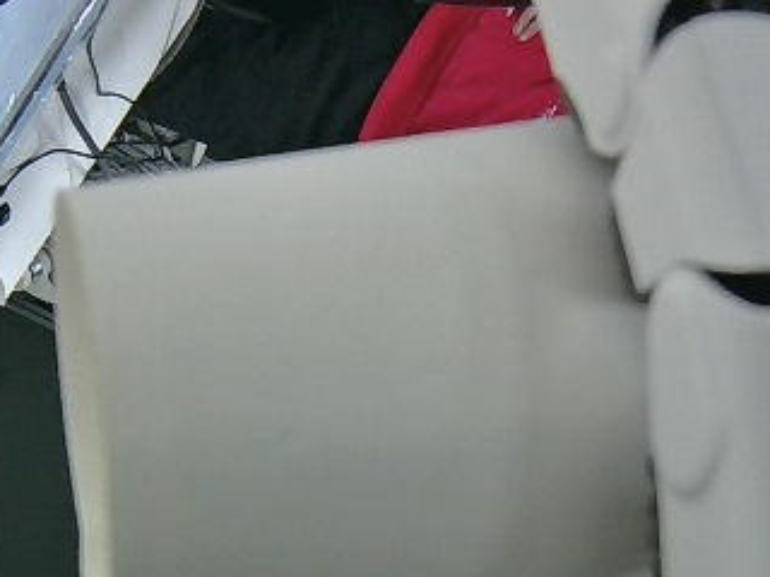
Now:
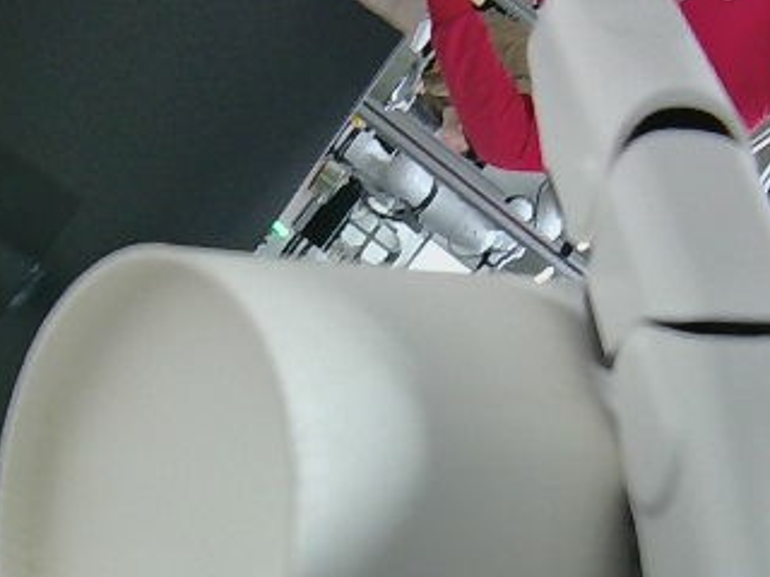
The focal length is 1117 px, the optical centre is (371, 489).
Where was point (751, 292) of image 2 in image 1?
moved
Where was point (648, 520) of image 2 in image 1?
moved
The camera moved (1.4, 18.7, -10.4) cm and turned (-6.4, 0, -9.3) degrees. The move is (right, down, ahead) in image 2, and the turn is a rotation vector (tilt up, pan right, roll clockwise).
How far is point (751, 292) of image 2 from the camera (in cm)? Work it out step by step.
Same point in image 1: it moved, so can't triangulate
Depth ≈ 11.6 cm
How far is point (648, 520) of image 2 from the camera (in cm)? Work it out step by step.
Same point in image 1: it moved, so can't triangulate
Depth ≈ 11.1 cm
